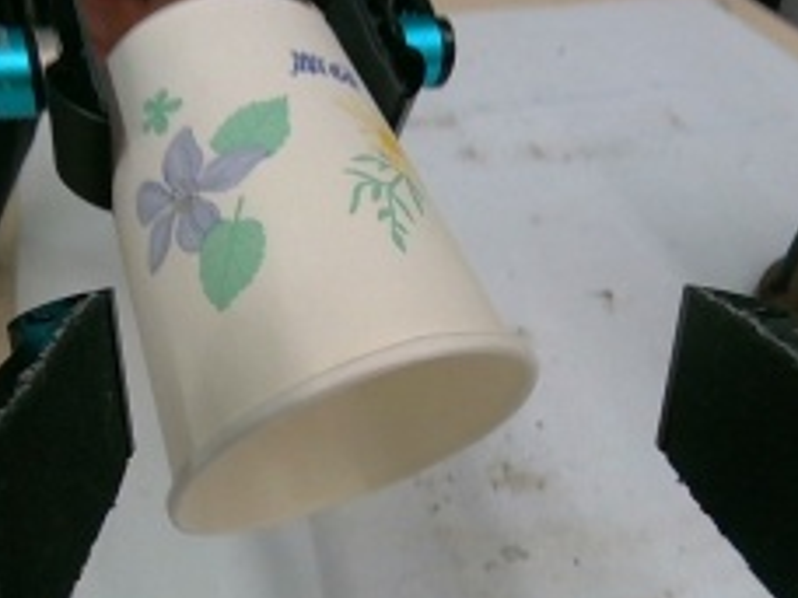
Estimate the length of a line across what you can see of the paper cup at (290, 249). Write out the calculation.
True size: about 5.2 cm
Opposite edges: (127, 279), (444, 221)
Size in the image = sqrt((444 - 127)^2 + (279 - 221)^2) = 322 px
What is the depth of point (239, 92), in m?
0.12
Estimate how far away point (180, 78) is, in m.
0.12
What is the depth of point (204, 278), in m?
0.11
